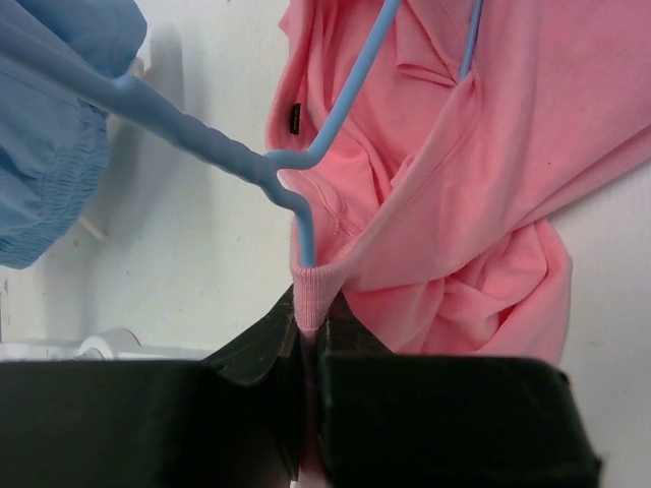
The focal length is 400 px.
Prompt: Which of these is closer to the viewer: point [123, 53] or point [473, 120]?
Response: Point [473, 120]

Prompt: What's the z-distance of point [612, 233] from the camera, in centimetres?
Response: 18.2 cm

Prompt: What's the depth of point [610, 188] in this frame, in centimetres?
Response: 18.1 cm

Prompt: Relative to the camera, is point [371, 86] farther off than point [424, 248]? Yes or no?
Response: Yes

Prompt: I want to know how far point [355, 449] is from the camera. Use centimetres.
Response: 3.0 cm

